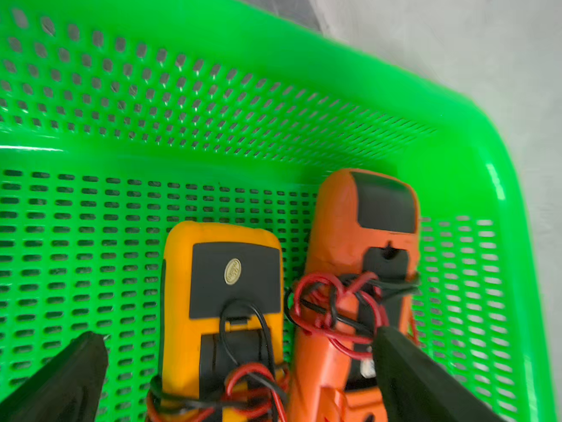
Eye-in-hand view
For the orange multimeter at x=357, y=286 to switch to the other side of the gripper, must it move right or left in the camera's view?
left

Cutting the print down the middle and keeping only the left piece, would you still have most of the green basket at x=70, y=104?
yes

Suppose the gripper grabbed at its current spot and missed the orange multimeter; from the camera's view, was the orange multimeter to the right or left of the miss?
right

